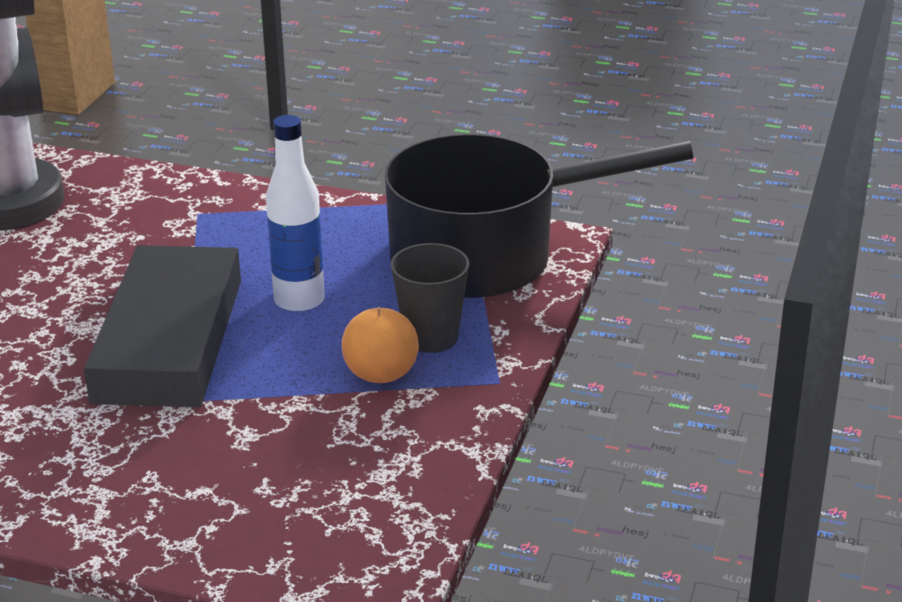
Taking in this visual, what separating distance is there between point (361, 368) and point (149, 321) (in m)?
0.25

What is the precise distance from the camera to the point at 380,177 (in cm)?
375.3

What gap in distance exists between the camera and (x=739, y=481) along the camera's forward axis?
2836 millimetres

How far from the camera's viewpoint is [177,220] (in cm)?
212.4

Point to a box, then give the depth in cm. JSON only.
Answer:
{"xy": [164, 327], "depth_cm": 183.0}

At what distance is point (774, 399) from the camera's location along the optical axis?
1.22 m

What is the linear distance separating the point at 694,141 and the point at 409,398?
2230mm

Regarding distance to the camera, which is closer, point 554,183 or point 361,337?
point 361,337

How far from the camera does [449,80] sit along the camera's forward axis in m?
4.17

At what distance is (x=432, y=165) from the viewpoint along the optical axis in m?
2.07

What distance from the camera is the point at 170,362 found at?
1.77 m

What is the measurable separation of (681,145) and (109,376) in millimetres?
718

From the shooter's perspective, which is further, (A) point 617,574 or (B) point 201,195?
(A) point 617,574

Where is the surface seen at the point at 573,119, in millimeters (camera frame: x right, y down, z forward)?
(292, -434, 3987)

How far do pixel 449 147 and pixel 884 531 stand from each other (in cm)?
112.0

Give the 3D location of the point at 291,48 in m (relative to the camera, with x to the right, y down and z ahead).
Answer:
(-0.416, -0.656, 4.344)

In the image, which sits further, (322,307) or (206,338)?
(322,307)

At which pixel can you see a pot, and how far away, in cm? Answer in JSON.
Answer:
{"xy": [487, 186], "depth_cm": 209.7}

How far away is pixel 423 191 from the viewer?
6.833 feet
